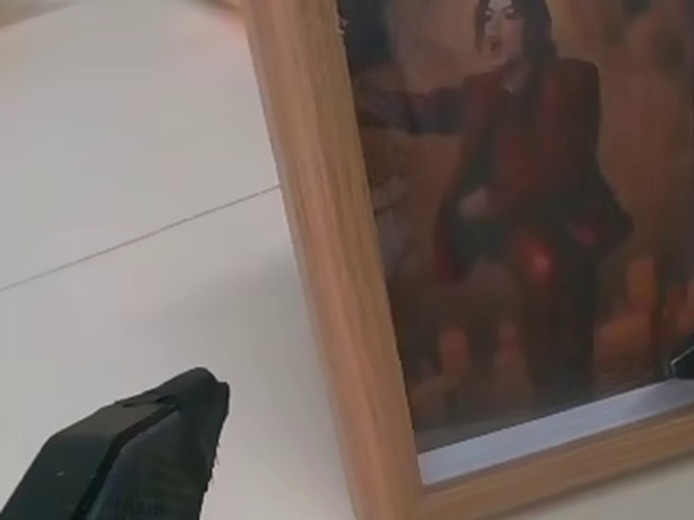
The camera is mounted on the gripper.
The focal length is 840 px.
the depth at the spot at pixel (56, 285)?
a: 90.4 cm
b: 153.3 cm
c: 53.3 cm
d: 31.4 cm
=> d
Camera distance of the spot at pixel (342, 355)?
a: 18.2 cm
b: 11.9 cm
=> a
camera to the spot at pixel (599, 495) distance pls
a: 21.5 cm
b: 12.5 cm
=> a
Is the spot at pixel (480, 202) less than 30 cm away from where the picture was taken?
a: Yes
b: No
=> a
Depth of the spot at pixel (652, 94) from the viewer?
a: 8.8 cm
b: 39.2 cm
c: 18.5 cm
=> c
What's the z-distance of the spot at pixel (378, 359) from the camera?
a: 43.2 cm
b: 28.1 cm
c: 66.5 cm
d: 18.3 cm
=> d
The spot at pixel (625, 482): less than 9 cm from camera?
a: No
b: Yes
=> a
